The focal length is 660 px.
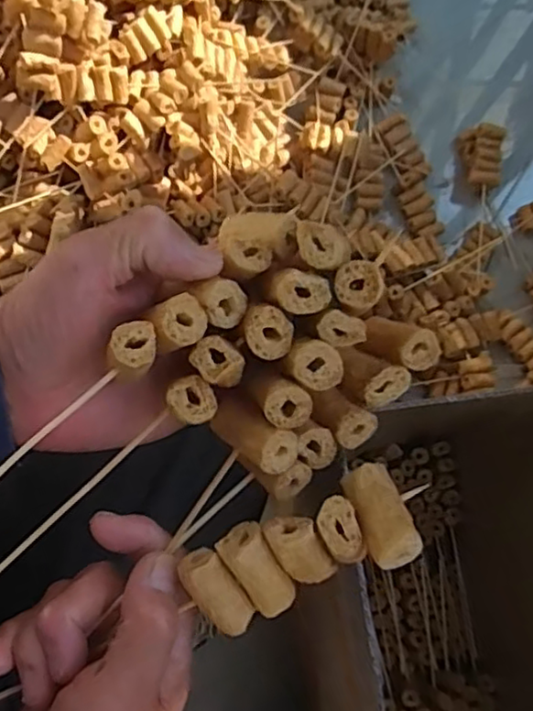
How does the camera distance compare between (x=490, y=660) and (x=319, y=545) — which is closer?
(x=319, y=545)

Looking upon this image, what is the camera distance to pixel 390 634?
0.72 metres

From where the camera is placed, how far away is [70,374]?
26.1 cm

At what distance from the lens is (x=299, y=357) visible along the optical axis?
0.833 feet

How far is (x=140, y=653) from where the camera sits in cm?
23.3

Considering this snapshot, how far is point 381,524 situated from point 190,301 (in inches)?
4.29

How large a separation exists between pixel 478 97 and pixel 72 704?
1.00 m

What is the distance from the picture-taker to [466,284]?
88.9cm

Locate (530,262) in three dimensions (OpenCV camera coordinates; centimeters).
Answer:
(34.5, -11.9, 95.3)

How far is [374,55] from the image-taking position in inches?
37.39

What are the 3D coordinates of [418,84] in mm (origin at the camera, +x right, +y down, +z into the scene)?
(209, -385, 1014)

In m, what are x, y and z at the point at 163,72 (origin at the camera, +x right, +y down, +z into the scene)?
(-0.120, -0.308, 0.735)

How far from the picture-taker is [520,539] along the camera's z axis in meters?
0.74

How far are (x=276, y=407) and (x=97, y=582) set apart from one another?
109 mm

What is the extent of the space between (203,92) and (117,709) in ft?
2.10

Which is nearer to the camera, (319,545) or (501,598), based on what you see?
(319,545)

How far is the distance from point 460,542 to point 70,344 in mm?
631

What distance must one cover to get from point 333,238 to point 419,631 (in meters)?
0.59

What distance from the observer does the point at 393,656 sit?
725 millimetres

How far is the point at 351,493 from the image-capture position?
0.846 feet
